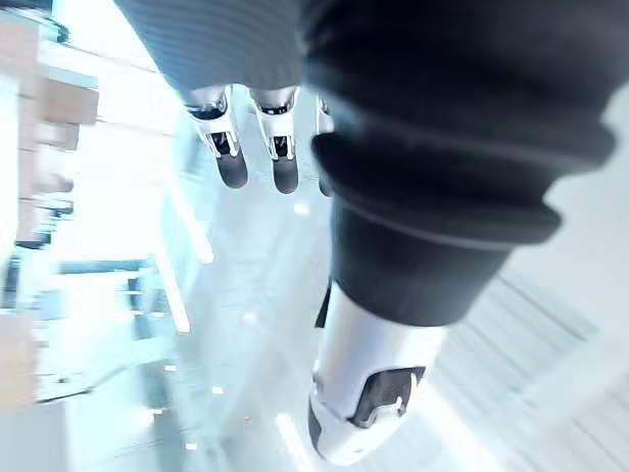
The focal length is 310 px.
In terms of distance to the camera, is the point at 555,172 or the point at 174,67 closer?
the point at 555,172

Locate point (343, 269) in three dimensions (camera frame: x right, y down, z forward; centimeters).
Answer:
(0.7, 0.8, 7.5)

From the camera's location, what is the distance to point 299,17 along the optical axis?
59 mm

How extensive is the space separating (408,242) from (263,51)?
52 mm

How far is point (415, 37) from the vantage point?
5.0 centimetres

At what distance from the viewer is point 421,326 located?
73 millimetres

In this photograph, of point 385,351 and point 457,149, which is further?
point 385,351

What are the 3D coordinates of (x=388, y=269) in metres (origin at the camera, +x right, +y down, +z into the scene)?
(0.016, 0.007, 0.067)

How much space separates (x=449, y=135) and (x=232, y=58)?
5.0cm

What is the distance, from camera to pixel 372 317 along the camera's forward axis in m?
0.074

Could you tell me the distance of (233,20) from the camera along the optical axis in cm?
6.3

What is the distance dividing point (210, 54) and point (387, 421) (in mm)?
141

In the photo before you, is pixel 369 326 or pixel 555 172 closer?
pixel 555 172

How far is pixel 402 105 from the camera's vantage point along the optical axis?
0.171 ft

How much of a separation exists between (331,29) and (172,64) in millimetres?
39

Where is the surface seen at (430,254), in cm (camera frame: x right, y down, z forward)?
(2.4, 0.4, 6.3)

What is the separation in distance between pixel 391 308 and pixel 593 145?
0.155 feet

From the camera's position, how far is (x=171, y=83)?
0.079m

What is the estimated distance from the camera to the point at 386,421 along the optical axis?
0.420 ft

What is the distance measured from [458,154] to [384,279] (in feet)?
0.096

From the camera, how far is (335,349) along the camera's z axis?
3.35 inches
